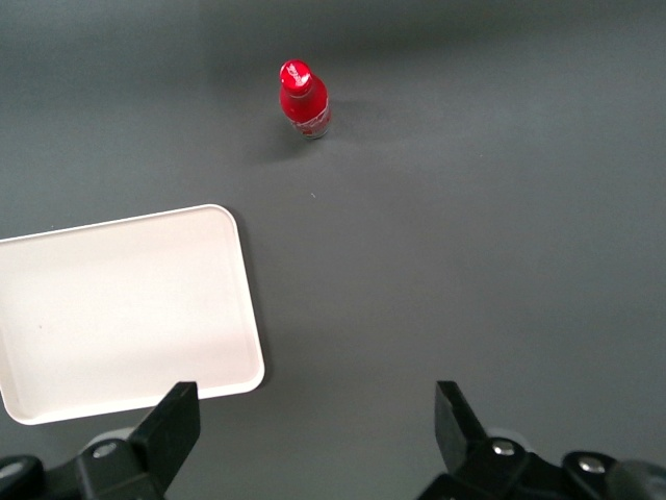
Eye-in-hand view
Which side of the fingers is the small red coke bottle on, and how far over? Roughly 2.3 cm left.
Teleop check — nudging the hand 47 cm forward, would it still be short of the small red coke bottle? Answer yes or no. no
